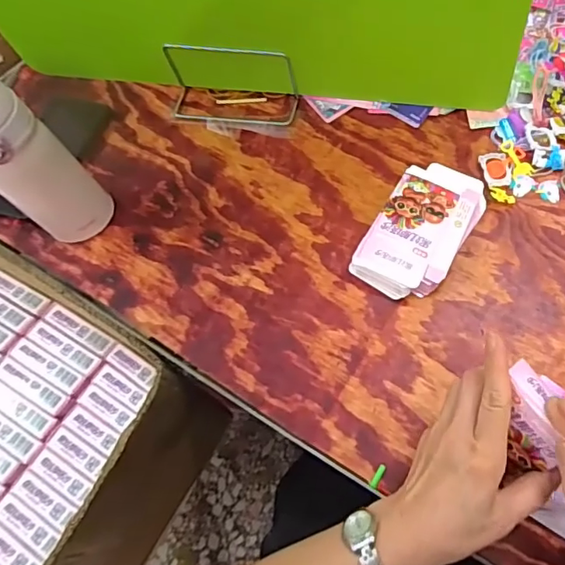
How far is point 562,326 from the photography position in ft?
1.531

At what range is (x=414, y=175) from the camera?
0.535 meters

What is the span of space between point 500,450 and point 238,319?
0.937ft

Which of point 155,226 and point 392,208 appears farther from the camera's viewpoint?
point 155,226

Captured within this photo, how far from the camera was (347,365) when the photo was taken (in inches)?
19.86

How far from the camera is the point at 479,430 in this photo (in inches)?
13.71

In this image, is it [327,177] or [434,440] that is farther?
[327,177]

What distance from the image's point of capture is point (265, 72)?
24.09 inches

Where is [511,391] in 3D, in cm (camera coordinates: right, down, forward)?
(16.0, 7.4, 34.6)

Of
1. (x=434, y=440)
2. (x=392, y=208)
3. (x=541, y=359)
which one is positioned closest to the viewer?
(x=434, y=440)

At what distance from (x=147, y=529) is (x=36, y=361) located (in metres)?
0.208

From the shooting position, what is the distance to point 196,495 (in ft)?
3.647

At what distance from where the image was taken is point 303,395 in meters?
0.505

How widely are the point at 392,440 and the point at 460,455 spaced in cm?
12.4

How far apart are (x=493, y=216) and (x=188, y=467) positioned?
433 millimetres

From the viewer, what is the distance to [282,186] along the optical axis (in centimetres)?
59.8

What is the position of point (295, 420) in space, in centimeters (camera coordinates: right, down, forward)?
(2.0, 11.8, 49.7)

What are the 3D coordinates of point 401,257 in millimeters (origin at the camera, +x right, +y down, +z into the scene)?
(121, -26, 499)

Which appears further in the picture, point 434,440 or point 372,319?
point 372,319

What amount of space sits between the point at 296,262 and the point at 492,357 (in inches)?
10.16

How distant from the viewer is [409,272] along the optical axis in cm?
49.4

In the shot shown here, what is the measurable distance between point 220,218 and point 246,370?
0.171 m

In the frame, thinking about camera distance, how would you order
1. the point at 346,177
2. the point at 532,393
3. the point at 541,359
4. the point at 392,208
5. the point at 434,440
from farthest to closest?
the point at 346,177 → the point at 392,208 → the point at 541,359 → the point at 434,440 → the point at 532,393
